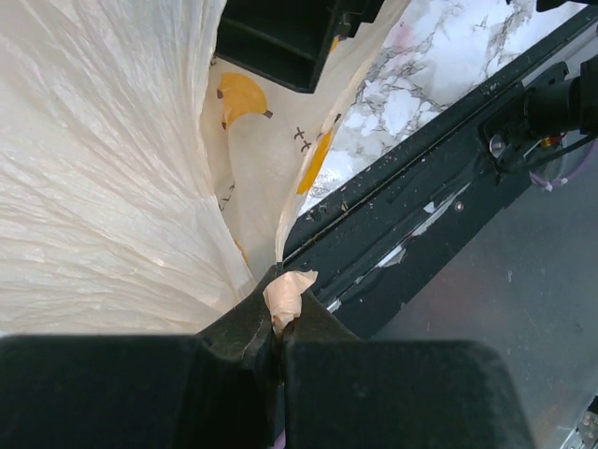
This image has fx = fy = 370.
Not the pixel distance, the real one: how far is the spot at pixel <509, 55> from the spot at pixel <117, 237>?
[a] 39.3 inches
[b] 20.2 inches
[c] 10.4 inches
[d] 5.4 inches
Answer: b
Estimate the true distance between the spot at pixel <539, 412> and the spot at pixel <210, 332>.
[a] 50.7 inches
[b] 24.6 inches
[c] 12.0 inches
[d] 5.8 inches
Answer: b
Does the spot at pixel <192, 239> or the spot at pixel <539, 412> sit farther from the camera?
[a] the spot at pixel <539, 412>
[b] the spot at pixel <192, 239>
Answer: a
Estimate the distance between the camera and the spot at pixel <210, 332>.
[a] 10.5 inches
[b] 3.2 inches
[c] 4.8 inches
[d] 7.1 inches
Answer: b
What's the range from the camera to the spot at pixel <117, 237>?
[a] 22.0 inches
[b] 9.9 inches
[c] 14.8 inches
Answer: b
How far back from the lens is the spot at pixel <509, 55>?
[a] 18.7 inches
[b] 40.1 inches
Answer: a
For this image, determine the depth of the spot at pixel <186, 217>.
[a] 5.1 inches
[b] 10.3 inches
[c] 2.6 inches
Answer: b
